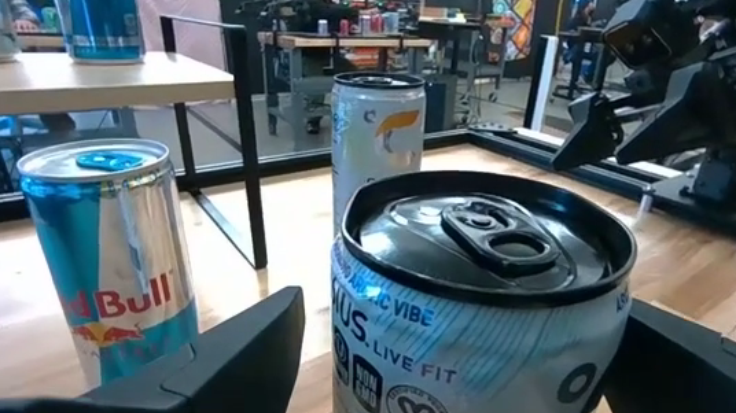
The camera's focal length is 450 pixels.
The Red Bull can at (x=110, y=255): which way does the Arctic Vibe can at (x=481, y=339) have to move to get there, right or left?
left
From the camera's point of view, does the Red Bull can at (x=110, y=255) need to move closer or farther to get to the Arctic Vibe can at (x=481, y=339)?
closer
